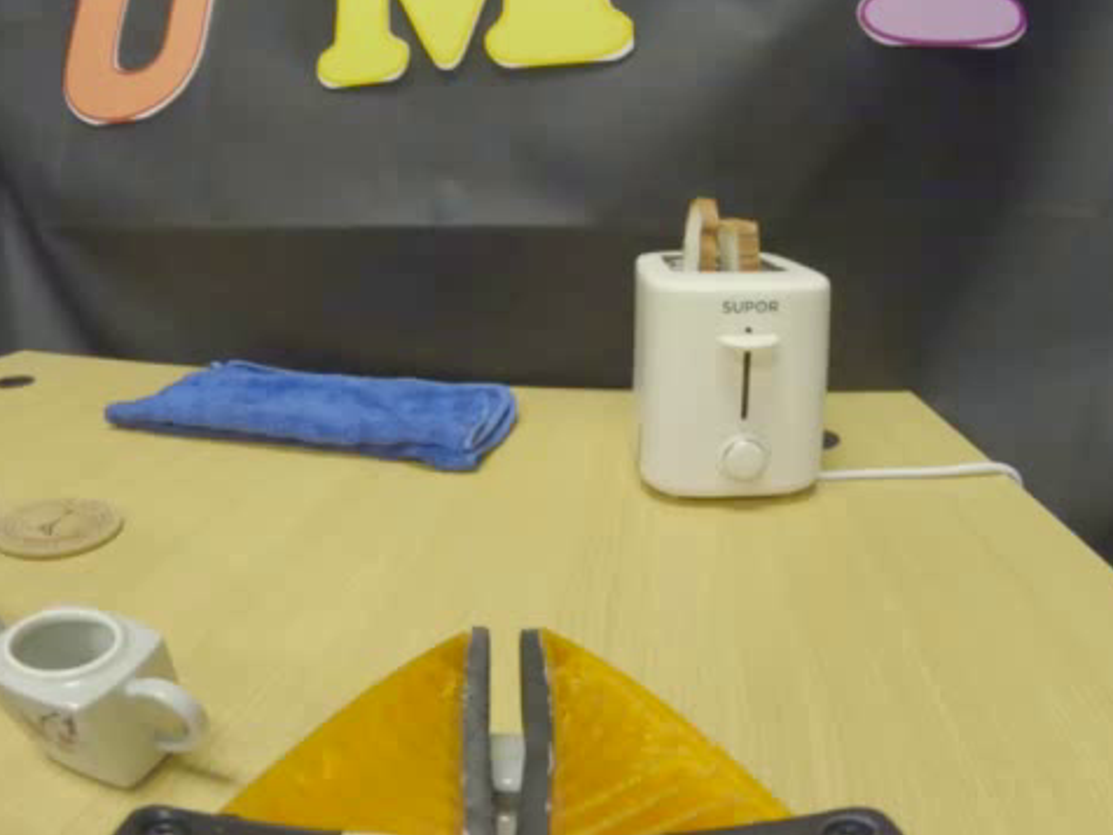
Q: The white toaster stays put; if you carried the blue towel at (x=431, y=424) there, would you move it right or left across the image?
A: right
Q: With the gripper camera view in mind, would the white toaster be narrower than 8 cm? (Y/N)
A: N
